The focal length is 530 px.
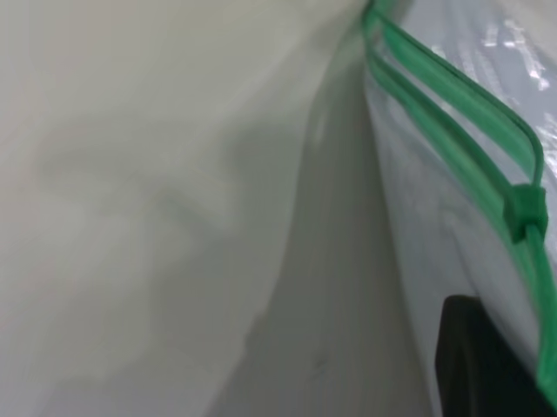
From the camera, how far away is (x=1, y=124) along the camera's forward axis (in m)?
0.170

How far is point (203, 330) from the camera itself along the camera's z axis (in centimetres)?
17.5

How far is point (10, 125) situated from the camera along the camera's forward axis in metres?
0.171

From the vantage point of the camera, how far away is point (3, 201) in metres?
0.162

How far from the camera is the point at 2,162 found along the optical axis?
16.7 centimetres
